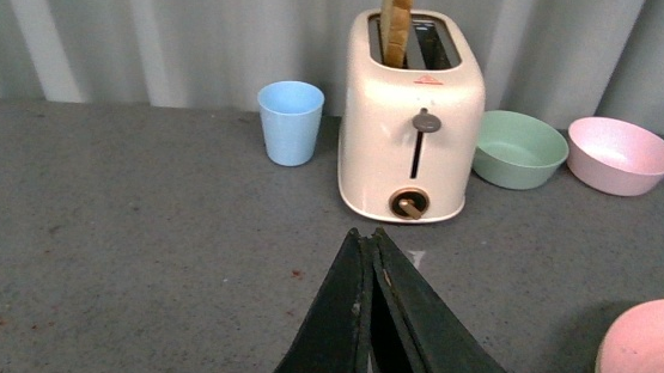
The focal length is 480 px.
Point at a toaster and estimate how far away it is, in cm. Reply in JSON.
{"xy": [410, 120], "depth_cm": 42.7}
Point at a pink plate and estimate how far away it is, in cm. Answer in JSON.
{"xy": [647, 362], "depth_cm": 37.7}
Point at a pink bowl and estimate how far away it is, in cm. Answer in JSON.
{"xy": [623, 156], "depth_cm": 62.7}
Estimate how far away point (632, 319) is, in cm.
38.4
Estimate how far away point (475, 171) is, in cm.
59.7
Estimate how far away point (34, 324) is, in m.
0.401
